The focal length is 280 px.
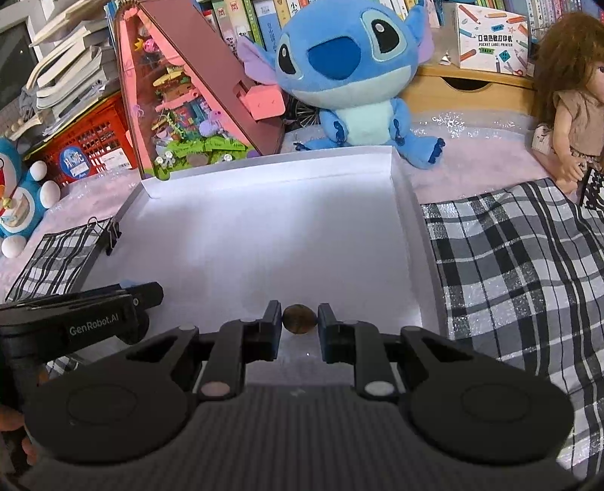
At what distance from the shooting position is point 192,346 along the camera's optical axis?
78 mm

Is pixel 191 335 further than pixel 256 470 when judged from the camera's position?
Yes

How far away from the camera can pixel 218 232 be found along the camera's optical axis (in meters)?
0.255

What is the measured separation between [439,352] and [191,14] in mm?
366

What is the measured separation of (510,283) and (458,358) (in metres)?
0.137

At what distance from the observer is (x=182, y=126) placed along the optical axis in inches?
11.44

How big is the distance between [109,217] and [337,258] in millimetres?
316

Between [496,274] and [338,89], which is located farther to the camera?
[338,89]

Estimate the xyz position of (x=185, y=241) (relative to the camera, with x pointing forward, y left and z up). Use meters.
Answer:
(0.255, 0.108, -0.001)

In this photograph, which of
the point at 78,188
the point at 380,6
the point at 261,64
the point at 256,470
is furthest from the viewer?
the point at 78,188

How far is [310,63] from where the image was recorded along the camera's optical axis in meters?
0.216

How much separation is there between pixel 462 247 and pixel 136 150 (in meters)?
0.363

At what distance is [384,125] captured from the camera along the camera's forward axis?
25.8 cm

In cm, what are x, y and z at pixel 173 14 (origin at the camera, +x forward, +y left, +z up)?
(19.9, 12.9, 23.4)

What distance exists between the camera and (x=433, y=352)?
0.237 ft

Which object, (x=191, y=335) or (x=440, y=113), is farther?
(x=440, y=113)

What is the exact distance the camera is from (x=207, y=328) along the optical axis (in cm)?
19.0

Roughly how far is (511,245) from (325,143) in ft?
0.683

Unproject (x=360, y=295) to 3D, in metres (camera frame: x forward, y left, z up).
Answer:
(0.187, -0.042, -0.037)

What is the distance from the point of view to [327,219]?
23.9 cm

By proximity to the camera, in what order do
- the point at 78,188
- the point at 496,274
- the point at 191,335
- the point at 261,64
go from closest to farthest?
the point at 191,335 → the point at 496,274 → the point at 261,64 → the point at 78,188

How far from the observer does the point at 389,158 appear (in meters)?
0.256

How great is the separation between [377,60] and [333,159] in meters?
0.106
